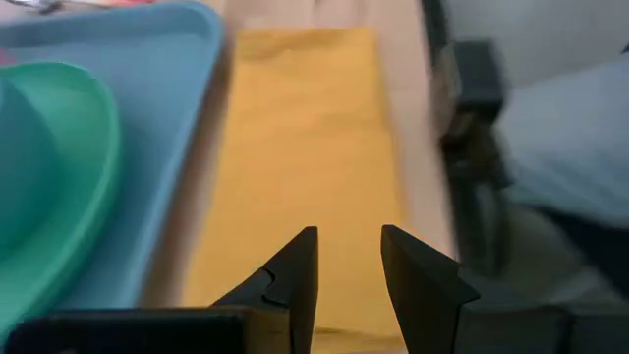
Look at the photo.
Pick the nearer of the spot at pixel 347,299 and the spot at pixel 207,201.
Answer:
the spot at pixel 347,299
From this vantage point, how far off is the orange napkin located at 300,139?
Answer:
around 216 millimeters
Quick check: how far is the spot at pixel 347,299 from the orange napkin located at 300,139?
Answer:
around 109 millimeters
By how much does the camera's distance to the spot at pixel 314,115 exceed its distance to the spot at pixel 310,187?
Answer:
around 33 millimeters
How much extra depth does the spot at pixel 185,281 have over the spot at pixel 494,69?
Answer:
around 26 millimeters
